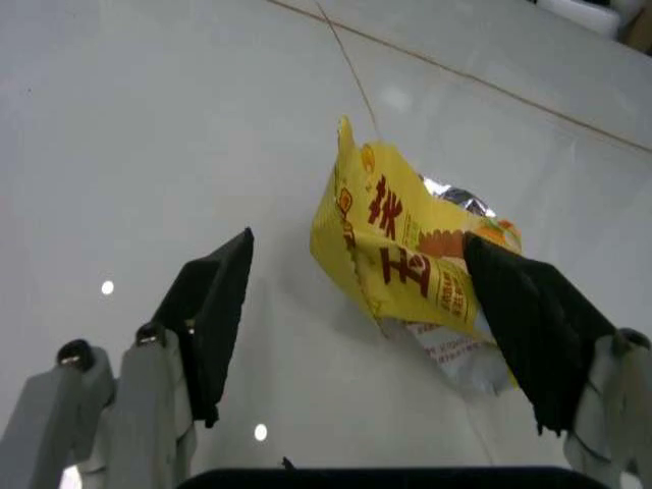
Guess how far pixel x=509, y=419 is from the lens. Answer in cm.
11.7 cm.

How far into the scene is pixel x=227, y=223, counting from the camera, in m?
0.141 m.

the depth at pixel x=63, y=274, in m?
0.116 m.

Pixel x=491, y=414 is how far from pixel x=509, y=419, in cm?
0.7 cm.

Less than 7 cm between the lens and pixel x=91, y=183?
No.

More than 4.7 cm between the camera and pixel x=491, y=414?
Yes.

